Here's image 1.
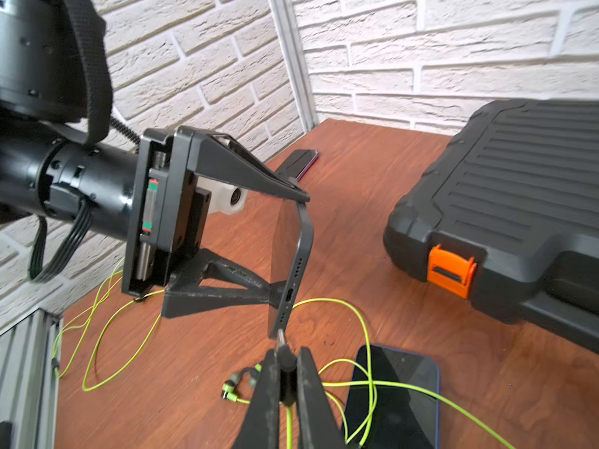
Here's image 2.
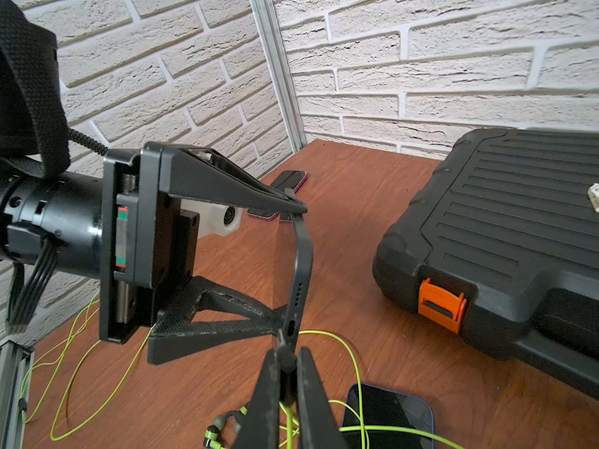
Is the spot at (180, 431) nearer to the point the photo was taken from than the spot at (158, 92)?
yes
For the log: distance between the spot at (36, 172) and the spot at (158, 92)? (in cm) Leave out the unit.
43.9
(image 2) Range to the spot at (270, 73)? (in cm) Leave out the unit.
62.7
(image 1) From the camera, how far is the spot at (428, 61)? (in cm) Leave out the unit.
43.7
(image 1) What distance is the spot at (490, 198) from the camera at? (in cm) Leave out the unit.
23.9
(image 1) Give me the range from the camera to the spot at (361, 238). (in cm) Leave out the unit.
35.2
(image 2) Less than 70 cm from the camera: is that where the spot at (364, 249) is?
yes
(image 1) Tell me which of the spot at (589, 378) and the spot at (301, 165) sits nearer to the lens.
spot at (589, 378)
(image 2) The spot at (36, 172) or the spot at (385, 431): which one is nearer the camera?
spot at (36, 172)
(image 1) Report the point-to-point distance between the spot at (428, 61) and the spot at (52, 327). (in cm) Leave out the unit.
78.5
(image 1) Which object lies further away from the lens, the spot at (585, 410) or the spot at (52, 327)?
spot at (52, 327)
